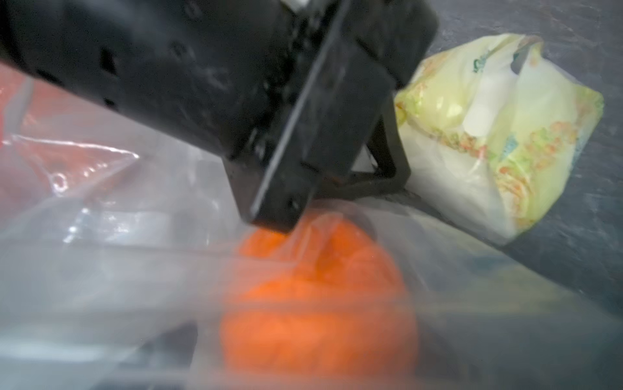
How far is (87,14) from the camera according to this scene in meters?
0.04

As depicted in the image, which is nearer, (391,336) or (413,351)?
(413,351)

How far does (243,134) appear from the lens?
0.210ft

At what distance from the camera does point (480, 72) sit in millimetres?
117

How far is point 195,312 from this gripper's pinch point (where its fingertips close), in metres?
0.06

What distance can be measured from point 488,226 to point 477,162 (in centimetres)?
3.3

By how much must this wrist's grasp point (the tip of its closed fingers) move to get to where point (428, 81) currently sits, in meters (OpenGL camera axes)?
(0.071, 0.111, -0.028)

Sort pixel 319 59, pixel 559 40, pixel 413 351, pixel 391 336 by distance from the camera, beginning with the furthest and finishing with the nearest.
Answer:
1. pixel 559 40
2. pixel 391 336
3. pixel 413 351
4. pixel 319 59

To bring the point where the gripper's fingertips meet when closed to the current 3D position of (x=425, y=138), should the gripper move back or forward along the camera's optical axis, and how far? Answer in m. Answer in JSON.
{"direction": "forward", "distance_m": 0.026}

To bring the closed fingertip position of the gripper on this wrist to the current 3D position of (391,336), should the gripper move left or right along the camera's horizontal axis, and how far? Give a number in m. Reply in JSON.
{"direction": "right", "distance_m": 0.042}

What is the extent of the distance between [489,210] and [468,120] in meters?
0.04

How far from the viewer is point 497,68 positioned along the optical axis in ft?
0.38

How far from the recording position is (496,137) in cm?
10.9

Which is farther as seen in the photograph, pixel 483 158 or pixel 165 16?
pixel 483 158

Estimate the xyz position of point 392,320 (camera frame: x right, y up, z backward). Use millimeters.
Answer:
(44, -58, -107)

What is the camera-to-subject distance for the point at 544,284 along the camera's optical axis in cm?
12.0

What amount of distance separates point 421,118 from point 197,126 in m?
0.12

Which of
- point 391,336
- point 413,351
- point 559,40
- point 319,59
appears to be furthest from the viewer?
point 559,40

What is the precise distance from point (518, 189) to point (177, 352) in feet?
0.54

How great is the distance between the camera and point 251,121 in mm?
63

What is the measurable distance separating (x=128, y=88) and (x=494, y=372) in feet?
0.57

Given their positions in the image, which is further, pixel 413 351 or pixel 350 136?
pixel 413 351

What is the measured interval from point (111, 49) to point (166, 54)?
1.1 centimetres

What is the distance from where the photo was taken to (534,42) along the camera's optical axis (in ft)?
0.39

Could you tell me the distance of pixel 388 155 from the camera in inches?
3.87

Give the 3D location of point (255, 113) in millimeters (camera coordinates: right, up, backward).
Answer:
(-13, 22, -62)

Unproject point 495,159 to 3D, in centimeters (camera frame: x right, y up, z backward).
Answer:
(9.6, 1.6, -10.8)
